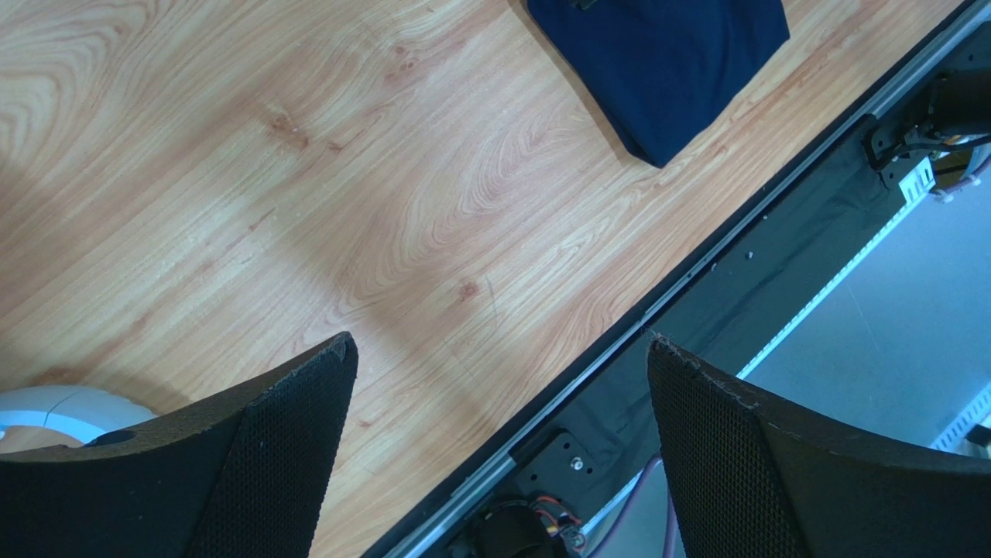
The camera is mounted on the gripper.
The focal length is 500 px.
How far must the end effector move forward until its tips are level with the navy cloth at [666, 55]? Use a full sentence. For the fingertips to be even with the navy cloth, the arm must advance 31.4cm.
In this picture, the navy cloth is left of the gripper or right? Use a full sentence. The navy cloth lies to the gripper's right.
